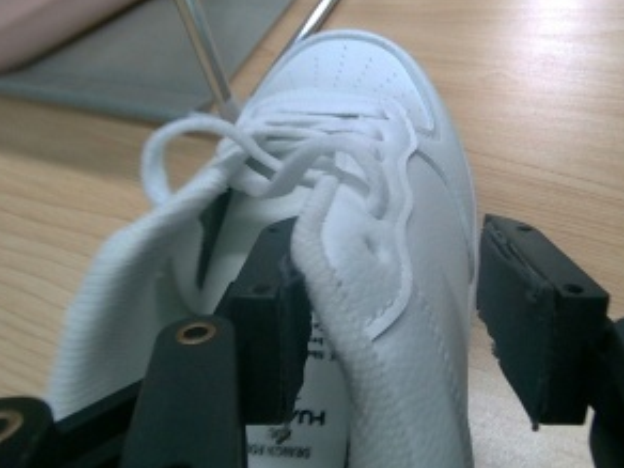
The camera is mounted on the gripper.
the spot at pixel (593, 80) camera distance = 24.8 cm.
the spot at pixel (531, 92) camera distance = 25.0 cm.
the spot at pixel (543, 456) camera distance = 15.0 cm.
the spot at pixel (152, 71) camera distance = 31.8 cm.
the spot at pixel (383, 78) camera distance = 17.8 cm.
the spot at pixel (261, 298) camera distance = 7.3 cm.
